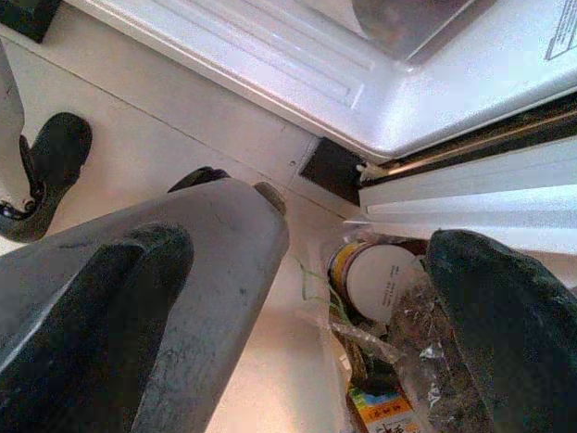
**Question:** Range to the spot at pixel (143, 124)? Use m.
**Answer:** 0.570 m.

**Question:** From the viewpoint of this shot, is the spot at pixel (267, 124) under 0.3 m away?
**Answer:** Nope.

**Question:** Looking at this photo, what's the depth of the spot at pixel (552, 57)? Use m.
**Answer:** 0.219 m.

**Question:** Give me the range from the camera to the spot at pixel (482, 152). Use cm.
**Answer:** 26.3 cm.

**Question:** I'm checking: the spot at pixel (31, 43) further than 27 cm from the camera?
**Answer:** Yep.

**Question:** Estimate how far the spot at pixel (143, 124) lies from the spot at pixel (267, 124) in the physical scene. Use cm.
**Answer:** 19.3 cm.

